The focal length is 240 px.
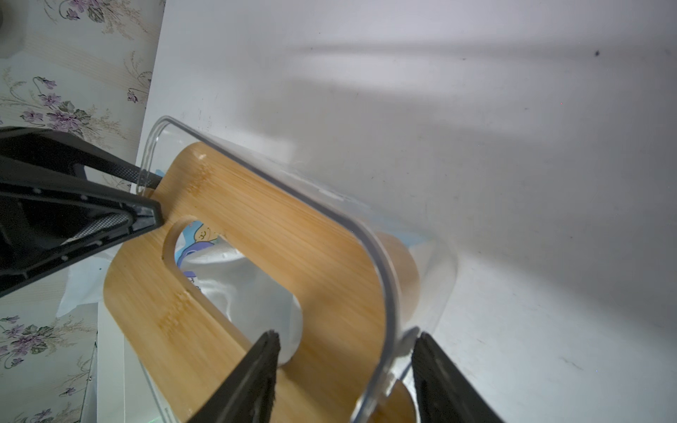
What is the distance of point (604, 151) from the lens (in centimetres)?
11.3

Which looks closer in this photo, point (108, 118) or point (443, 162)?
point (443, 162)

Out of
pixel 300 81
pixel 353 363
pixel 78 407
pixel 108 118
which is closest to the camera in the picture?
pixel 353 363

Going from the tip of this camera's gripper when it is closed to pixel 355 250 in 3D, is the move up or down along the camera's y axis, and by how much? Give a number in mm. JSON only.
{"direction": "up", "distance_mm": 36}

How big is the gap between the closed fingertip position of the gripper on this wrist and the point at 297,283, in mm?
29

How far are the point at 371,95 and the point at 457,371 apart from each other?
0.577ft

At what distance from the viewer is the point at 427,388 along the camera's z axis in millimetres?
73

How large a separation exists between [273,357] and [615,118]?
0.182 m

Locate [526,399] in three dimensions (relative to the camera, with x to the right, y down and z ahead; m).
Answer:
(0.096, 0.091, 0.122)

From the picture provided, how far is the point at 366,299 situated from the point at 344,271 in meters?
0.013

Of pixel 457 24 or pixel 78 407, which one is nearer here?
pixel 457 24

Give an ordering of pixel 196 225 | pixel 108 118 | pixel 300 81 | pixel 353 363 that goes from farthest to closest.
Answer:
pixel 108 118 → pixel 300 81 → pixel 196 225 → pixel 353 363

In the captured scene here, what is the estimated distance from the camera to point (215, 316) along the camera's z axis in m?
0.114

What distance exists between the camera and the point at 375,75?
188mm

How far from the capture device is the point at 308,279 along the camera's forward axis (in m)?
0.098

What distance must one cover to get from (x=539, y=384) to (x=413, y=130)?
5.93 inches

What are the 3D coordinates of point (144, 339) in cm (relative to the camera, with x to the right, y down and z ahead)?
(-10.4, 6.5, 12.6)

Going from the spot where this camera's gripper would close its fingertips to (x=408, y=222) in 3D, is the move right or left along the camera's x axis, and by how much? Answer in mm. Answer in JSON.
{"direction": "right", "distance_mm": 47}

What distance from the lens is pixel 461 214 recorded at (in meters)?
0.146

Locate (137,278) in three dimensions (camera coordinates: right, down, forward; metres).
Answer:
(-0.119, 0.037, 0.139)

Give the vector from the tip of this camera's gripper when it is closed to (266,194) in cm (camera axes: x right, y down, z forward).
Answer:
(-3.6, -5.8, 1.9)

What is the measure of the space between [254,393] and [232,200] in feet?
0.268

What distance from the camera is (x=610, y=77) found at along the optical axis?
11.4 centimetres

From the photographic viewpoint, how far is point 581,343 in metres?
0.112

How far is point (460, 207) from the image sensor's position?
14.6cm

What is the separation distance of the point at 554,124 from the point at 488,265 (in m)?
0.078

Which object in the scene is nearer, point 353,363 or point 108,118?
point 353,363
